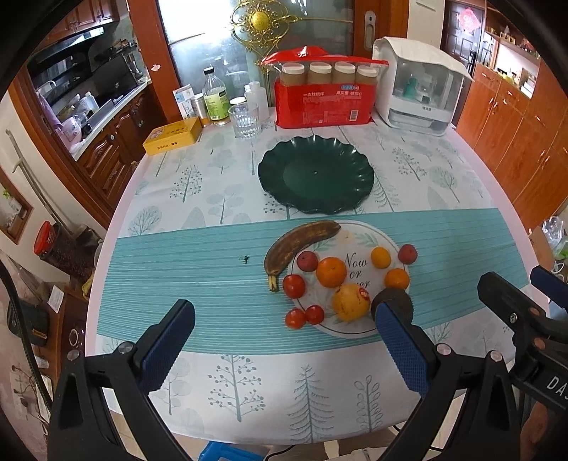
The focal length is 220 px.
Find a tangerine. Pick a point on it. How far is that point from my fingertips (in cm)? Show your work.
Where the fingertips would meet: pixel (282, 297), depth ≈ 13.1 cm
Tangerine: pixel (332, 271), depth ≈ 30.2 cm
Forward = object depth - fingertip depth = 30.2 - 13.1 = 17.1 cm
Right of the fingertips ≈ 7.1 cm
Down from the fingertips ≈ 0.9 cm
Total distance = sqrt(forward^2 + right^2 + down^2) = sqrt(17.1^2 + 7.1^2 + 0.9^2) = 18.5 cm
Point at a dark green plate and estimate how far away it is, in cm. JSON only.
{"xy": [316, 173], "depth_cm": 44.7}
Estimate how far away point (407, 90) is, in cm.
44.8
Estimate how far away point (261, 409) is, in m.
0.236
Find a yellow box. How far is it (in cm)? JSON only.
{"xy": [182, 133], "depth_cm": 53.6}
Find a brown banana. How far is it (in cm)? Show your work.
Position in the image: (302, 235)
Edge pixels: (267, 274), (324, 220)
Size in the image = sqrt((324 - 267)^2 + (274 - 220)^2) = 79 px
True size ≈ 12.6 cm
Distance from the camera = focal length * true size / size in the image = 220 * 12.6 / 79 = 35.1 cm
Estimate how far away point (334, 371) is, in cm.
25.9
